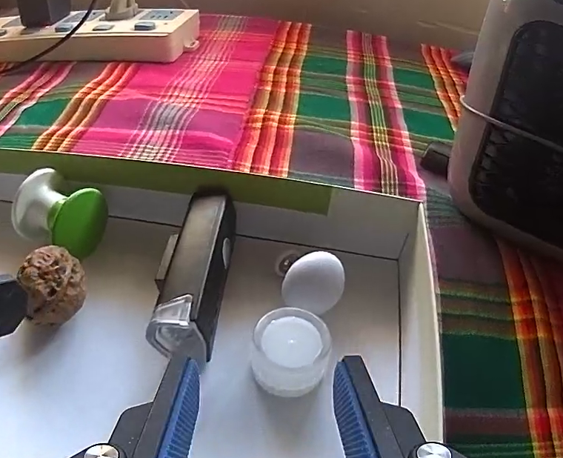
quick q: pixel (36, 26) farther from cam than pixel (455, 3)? No
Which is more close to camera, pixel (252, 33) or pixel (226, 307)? Pixel (226, 307)
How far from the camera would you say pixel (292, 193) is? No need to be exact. Approximately 18 cm
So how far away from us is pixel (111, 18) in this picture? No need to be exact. Approximately 36 cm
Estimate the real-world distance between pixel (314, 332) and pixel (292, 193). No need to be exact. Approximately 6 cm
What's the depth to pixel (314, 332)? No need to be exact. Approximately 15 cm
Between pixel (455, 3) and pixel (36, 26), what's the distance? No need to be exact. Approximately 44 cm
